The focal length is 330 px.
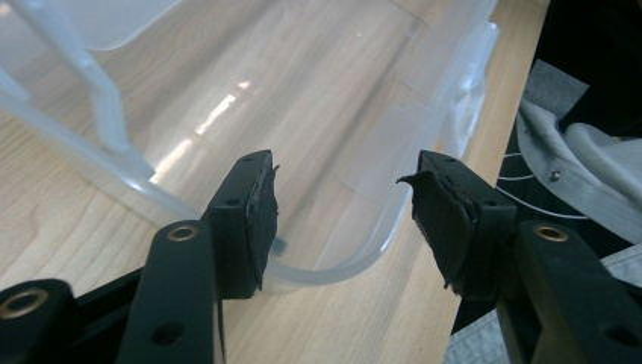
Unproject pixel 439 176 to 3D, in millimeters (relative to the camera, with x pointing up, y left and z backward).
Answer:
(2, -34, -95)

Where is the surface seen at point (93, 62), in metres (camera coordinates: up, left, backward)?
(0.035, 0.068, -0.097)

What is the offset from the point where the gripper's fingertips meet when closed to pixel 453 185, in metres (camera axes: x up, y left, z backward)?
(-0.006, -0.031, 0.019)

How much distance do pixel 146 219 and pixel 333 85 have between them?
0.17m

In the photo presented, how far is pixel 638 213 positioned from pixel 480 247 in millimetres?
273

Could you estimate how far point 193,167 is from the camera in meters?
0.22

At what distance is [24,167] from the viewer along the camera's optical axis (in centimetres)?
19.5

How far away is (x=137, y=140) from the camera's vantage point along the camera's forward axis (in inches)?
8.55

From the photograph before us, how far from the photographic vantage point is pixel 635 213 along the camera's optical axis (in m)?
0.25

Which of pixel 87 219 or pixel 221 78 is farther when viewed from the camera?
pixel 221 78

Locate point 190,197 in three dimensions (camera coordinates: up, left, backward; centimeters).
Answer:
(-1.0, 8.4, -21.0)

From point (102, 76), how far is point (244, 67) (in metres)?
0.17

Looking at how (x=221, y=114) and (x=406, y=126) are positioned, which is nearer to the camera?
(x=406, y=126)

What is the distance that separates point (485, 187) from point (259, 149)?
175 mm

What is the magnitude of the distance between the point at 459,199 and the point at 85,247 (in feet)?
0.66

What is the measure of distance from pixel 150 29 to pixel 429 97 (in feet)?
0.78

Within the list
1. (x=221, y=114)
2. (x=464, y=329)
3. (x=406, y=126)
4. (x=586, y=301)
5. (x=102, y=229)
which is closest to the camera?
(x=586, y=301)

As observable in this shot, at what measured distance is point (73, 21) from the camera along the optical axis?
0.09 metres

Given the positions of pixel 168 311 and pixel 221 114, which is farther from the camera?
pixel 221 114

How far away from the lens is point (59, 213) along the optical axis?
0.19m

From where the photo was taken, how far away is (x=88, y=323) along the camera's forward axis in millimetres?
65

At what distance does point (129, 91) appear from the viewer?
0.753 feet

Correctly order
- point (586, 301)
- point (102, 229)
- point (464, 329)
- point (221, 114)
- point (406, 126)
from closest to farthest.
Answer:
point (586, 301) < point (406, 126) < point (102, 229) < point (221, 114) < point (464, 329)

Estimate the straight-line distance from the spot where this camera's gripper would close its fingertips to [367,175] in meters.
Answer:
0.14

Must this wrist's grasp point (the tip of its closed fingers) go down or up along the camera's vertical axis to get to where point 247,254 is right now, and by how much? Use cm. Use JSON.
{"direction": "down", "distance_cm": 2.2}

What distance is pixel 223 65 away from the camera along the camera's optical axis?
10.09 inches

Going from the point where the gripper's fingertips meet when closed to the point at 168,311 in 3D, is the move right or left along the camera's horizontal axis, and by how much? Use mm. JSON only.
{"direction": "left", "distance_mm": 30}
